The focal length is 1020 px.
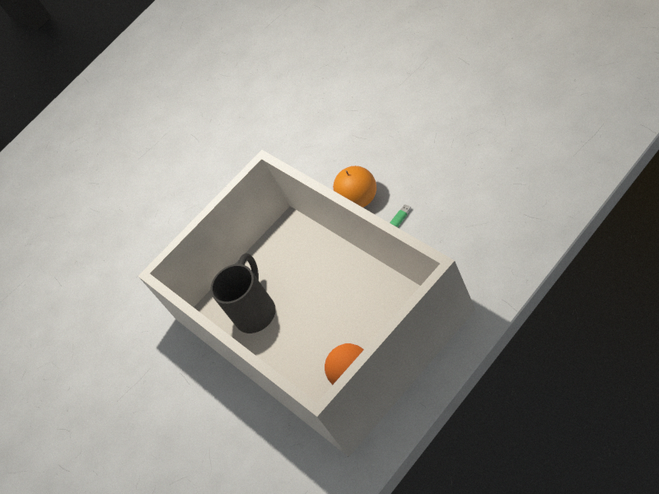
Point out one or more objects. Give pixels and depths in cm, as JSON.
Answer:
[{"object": "mug", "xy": [249, 306], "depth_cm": 141.4}, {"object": "USB stick", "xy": [400, 216], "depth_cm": 148.6}]

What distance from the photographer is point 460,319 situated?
53.00 inches

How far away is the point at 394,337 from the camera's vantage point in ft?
4.11

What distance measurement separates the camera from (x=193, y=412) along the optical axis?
142.1 centimetres

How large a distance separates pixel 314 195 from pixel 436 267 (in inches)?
9.22

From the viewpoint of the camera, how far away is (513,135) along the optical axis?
151.2 cm

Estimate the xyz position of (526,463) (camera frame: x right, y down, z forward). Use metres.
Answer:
(0.422, 0.462, 2.170)

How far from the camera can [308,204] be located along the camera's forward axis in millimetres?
1497

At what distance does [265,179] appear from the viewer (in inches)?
59.62

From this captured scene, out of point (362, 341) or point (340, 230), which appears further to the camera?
point (340, 230)

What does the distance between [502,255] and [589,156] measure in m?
0.20

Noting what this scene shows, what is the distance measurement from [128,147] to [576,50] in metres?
0.78

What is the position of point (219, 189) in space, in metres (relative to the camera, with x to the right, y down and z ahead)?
(-0.179, -0.093, 1.655)

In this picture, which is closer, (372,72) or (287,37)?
(372,72)

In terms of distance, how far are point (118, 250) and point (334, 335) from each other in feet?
1.45

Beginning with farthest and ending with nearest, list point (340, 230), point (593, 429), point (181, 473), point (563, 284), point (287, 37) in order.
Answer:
point (563, 284) > point (593, 429) > point (287, 37) > point (340, 230) > point (181, 473)

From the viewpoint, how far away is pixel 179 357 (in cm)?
148.5

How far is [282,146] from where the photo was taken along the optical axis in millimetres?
1662
